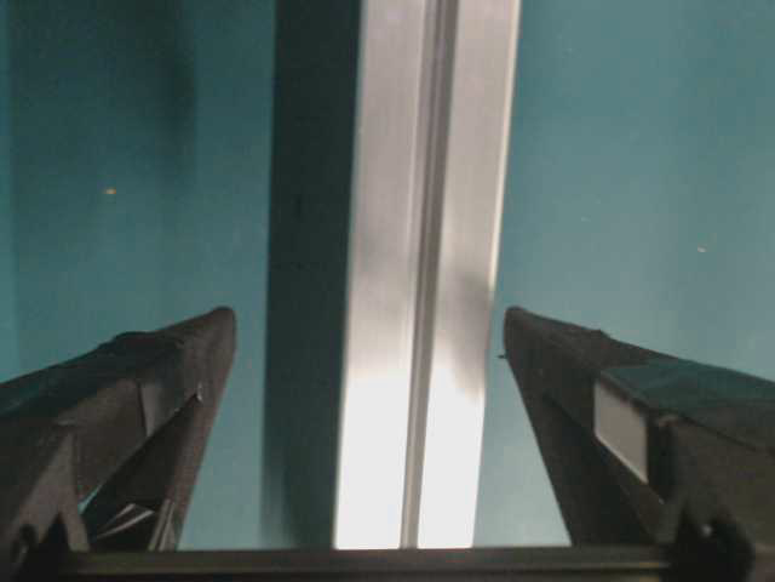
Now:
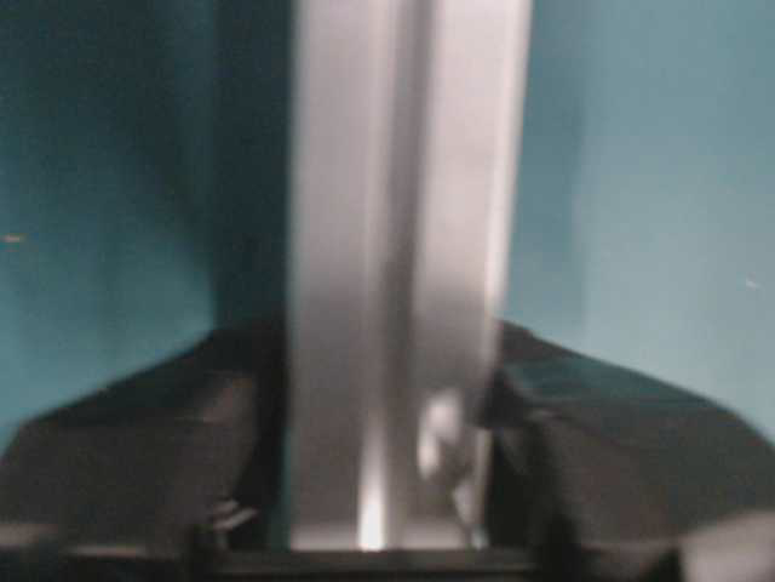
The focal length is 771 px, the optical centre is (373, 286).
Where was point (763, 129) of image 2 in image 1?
[706, 124]
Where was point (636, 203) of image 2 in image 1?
[607, 178]
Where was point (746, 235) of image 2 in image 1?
[692, 207]
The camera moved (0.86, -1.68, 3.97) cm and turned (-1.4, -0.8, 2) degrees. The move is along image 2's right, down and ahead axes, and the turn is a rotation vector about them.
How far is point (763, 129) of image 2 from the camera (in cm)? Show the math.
Same point in image 1: (706, 124)
Lens distortion: small
With the camera's turn undone = (706, 124) rotated by (1.4, 0.8, -2) degrees = (715, 91)
Parallax in x = 715 − 763 = -48 px
Pixels from centre = 715 − 373 = 342 px
Depth = (focal length × move right − pixels from centre × move ahead) ÷ parallax = (771 × 0.86 − 342 × 3.97) ÷ (-48) = (663.06 − 1357.74) ÷ (-48) = -694.68 ÷ (-48) = 14.5 cm
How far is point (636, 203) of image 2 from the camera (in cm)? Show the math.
Same point in image 1: (607, 178)
Lens distortion: small
With the camera's turn undone = (607, 178) rotated by (1.4, 0.8, -2) degrees = (615, 150)
Parallax in y = 150 − 203 = -53 px
Pixels from centre = 150 − 286 = -136 px
Depth = (focal length × move down − pixels from centre × move ahead) ÷ parallax = (771 × (-1.68) − (-136) × 3.97) ÷ (-53) = (-1295.28 − (-539.92)) ÷ (-53) = -755.36 ÷ (-53) = 14.3 cm
